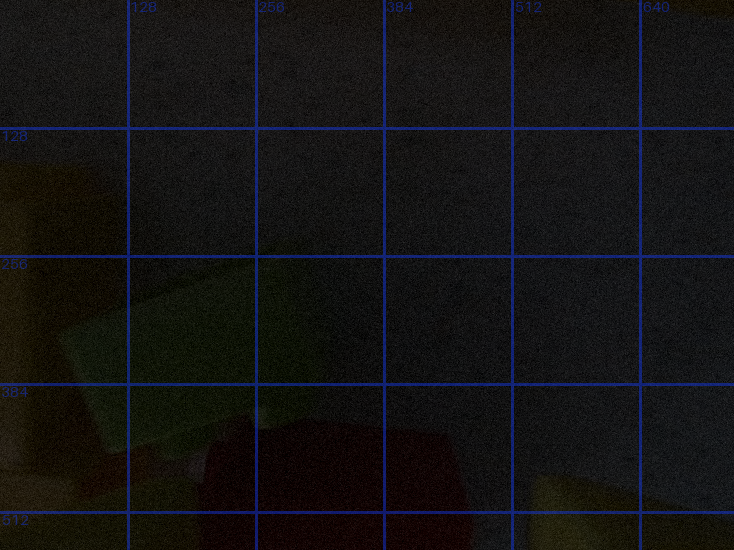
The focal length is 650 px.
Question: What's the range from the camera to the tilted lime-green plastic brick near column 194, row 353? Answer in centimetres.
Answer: About 8.7 centimeters

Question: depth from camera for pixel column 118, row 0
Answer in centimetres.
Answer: About 11.0 centimeters

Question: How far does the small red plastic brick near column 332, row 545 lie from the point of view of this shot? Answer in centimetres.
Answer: About 9.3 centimeters

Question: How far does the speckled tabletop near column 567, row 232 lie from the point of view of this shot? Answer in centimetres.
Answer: About 11.6 centimeters

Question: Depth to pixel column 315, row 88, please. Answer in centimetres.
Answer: About 11.2 centimeters

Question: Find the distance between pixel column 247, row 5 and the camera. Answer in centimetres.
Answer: About 11.0 centimeters

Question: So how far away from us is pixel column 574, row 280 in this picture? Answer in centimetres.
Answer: About 11.7 centimeters

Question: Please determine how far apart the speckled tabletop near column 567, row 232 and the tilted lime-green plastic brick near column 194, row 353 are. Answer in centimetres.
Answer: About 6.8 centimeters

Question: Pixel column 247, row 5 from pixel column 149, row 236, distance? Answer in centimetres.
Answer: About 4.4 centimeters

